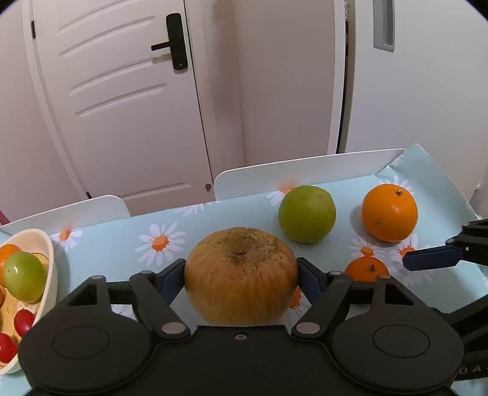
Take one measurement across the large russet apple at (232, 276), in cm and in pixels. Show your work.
Real size ≈ 6.4 cm
Endpoints: (184, 276), (297, 276)
Apparent size = 297 - 184 = 113 px
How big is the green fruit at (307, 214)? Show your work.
Real size ≈ 5.0 cm
Endpoints: (278, 211), (335, 217)
Apparent size = √((335 - 278)² + (217 - 211)²) = 57 px
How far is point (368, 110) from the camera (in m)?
0.28
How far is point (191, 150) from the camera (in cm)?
111.0
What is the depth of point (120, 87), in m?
0.81
